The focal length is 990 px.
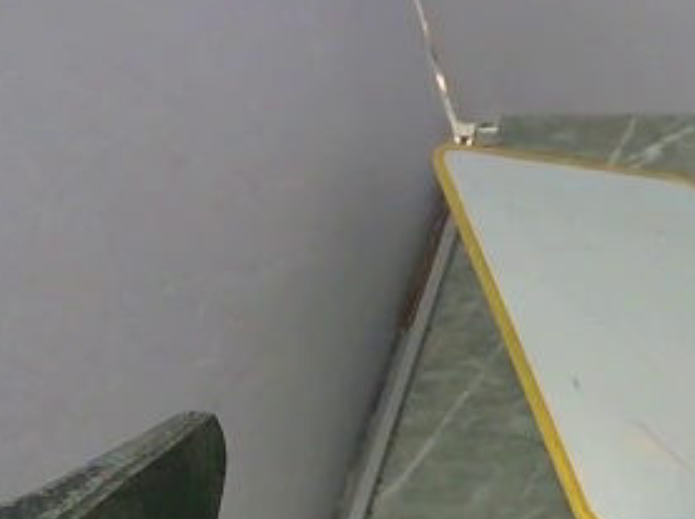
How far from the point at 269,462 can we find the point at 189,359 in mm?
103

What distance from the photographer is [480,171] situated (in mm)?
610

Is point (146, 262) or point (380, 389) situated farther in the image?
point (380, 389)

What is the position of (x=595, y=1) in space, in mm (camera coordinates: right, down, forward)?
(185, -192, 722)

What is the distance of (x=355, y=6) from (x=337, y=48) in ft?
0.138

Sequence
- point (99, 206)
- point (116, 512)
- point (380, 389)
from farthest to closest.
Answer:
point (380, 389) → point (99, 206) → point (116, 512)

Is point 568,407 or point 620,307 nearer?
point 568,407

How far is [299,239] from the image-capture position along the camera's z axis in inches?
23.51

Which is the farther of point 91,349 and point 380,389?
point 380,389

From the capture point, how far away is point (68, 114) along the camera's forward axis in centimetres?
42.1

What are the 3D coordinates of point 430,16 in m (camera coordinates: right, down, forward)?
(0.067, -0.190, 0.782)

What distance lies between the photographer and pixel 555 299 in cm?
52.9

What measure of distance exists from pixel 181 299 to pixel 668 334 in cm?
26.3

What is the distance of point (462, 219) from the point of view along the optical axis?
563 mm

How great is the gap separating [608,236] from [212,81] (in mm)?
252

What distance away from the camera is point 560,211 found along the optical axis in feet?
1.974

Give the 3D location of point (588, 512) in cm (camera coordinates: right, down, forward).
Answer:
(10.5, 11.1, 41.6)

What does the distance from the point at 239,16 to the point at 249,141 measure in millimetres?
65

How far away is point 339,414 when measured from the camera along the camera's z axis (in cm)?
64.8

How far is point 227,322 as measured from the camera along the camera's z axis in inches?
20.71

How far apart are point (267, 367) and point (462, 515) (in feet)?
0.497

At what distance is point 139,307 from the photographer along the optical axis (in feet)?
1.516

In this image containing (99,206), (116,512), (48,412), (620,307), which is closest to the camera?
(116,512)
